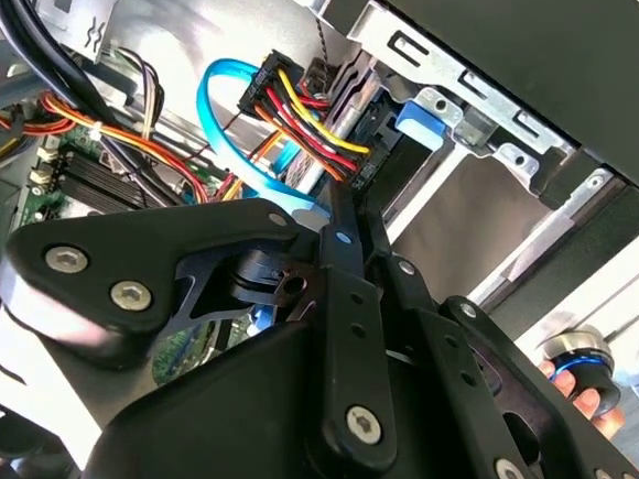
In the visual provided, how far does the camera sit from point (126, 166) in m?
0.24

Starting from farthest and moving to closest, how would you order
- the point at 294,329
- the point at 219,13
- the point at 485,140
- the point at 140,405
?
the point at 219,13 > the point at 485,140 > the point at 294,329 > the point at 140,405

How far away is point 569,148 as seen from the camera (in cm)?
14.1

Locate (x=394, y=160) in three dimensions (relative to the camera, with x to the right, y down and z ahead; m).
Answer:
(0.028, -0.029, 0.160)

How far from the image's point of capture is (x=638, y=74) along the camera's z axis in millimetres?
124

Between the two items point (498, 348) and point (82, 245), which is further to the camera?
point (498, 348)

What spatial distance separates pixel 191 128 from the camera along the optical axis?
0.31 m

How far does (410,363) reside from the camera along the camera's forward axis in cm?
9.4

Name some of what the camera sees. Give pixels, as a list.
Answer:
- blue data cable [206,110]

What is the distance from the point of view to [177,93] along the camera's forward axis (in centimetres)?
30.0

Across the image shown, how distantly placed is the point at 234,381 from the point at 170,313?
0.02 m

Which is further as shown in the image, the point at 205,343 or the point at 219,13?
the point at 205,343

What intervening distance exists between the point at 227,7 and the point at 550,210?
22.6 centimetres

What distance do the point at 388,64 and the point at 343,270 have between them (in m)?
0.06

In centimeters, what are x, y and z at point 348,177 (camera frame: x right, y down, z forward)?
(1.1, -2.3, 15.9)

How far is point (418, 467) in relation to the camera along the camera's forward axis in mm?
70

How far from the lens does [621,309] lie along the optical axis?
0.39 m

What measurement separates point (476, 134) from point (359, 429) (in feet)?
0.39
